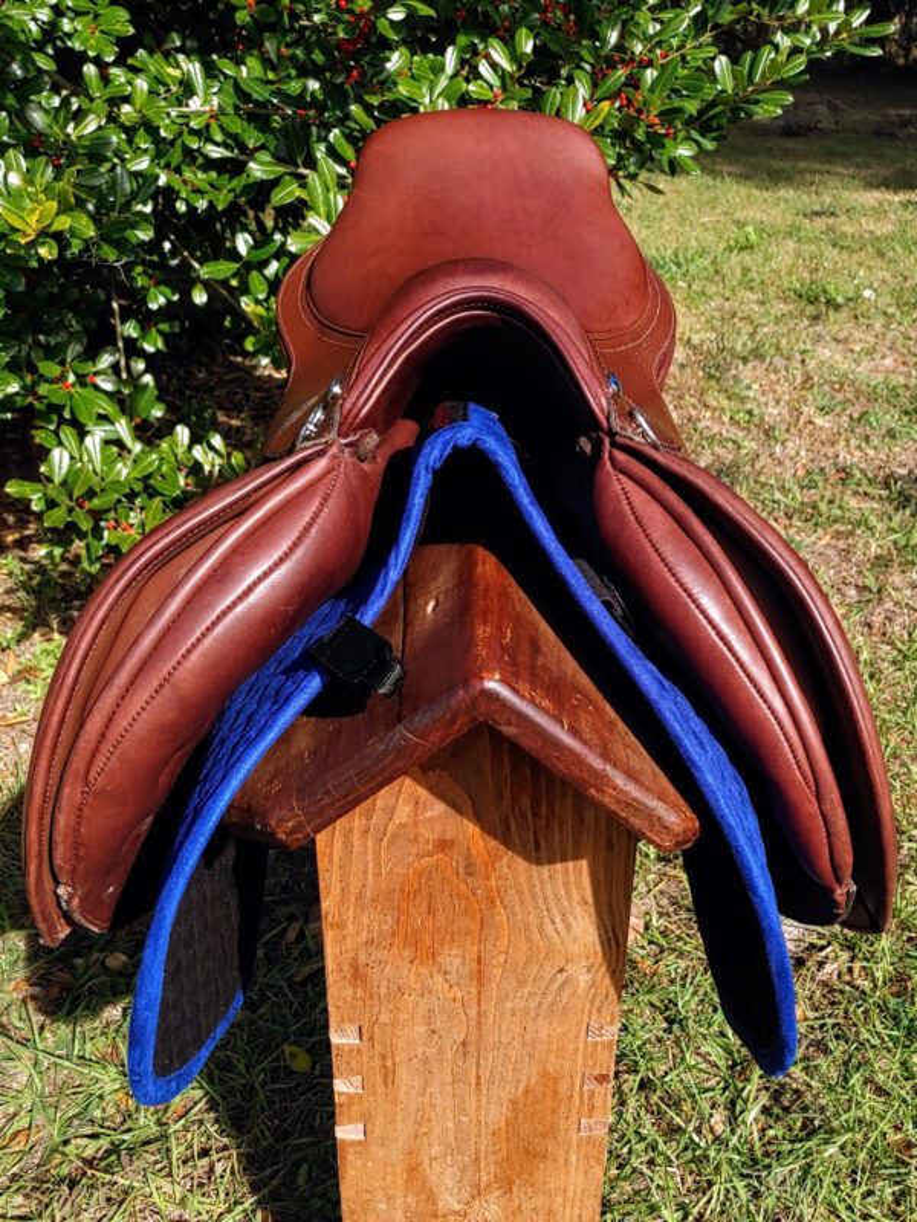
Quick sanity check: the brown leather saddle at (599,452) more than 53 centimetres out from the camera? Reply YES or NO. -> YES
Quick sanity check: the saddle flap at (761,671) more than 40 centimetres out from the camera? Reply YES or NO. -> YES
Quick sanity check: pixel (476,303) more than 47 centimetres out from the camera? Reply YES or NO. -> YES
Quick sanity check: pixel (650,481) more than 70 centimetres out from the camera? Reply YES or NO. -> YES
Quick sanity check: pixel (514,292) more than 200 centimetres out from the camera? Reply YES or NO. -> NO
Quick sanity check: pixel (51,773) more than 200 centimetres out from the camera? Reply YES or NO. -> NO
